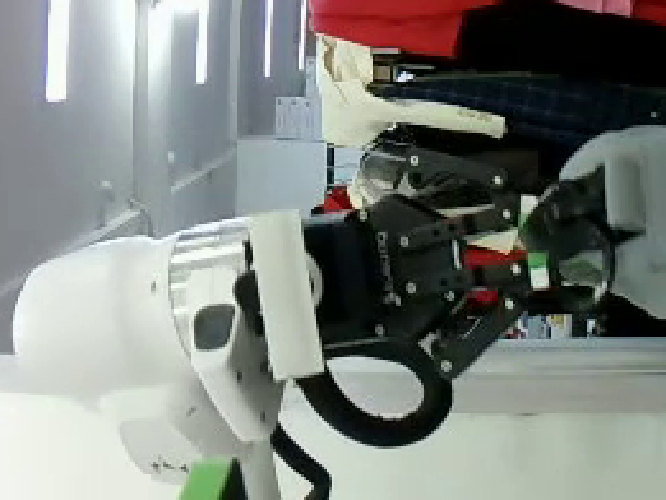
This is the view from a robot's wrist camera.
I need to know which is nearer the camera, the spot at pixel (88, 496) or the spot at pixel (159, 11).
Answer: The spot at pixel (88, 496).
How far is it from the spot at pixel (159, 11) over to the spot at pixel (139, 325)?
Answer: That's roughly 12.4 ft.
From the camera, how far is the spot at pixel (139, 325)?
Answer: It's about 1.7 ft away.
So how far away from us is the spot at pixel (401, 233) in this picture?
Answer: 1.6 ft, roughly.
I'd like the distance from the camera to the spot at pixel (49, 62).
Answer: I'd say 9.8 ft.
How far is it from the spot at pixel (501, 404) over to the spot at pixel (49, 62)?
Answer: Just about 6.4 ft.
From where the camera stands, is the spot at pixel (248, 312) or the spot at pixel (501, 404) closer?
Answer: I'd say the spot at pixel (248, 312).
Tell me how far it is between the spot at pixel (248, 312) and the spot at pixel (88, 496).
Answer: It's about 5.4 ft.
